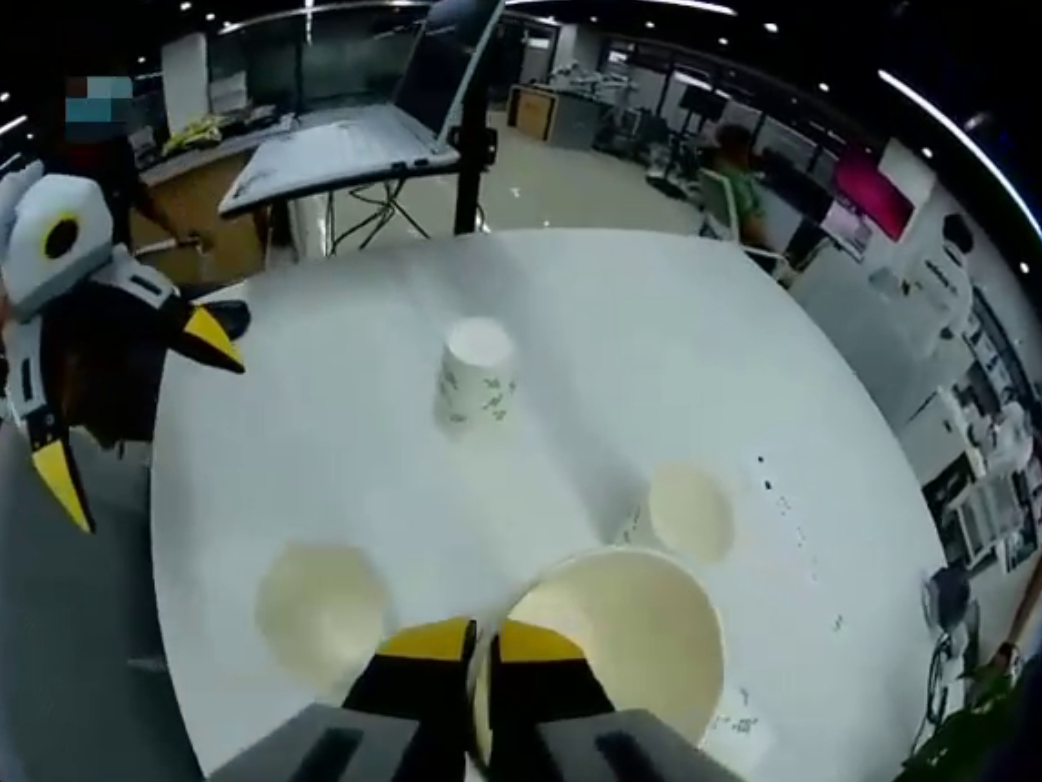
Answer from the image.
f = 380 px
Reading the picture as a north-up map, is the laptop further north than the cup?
yes
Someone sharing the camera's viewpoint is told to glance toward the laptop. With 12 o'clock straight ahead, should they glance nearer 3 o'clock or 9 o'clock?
9 o'clock
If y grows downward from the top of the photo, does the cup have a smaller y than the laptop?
no
